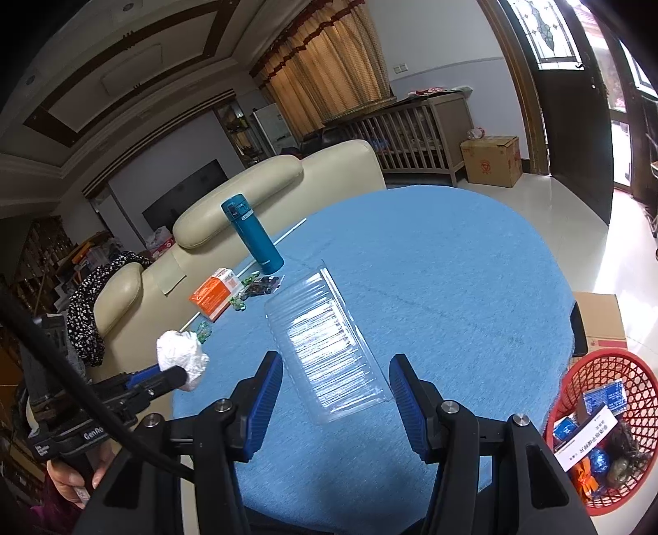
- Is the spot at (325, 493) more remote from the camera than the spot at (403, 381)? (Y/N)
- Y
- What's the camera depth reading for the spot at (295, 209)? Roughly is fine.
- 89cm
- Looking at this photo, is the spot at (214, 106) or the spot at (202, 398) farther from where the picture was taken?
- the spot at (214, 106)
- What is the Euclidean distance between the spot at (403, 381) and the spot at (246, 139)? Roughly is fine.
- 493cm
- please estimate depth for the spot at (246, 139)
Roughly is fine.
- 383cm
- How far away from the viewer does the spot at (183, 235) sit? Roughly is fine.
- 71cm
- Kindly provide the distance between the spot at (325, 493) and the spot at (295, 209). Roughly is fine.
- 86cm
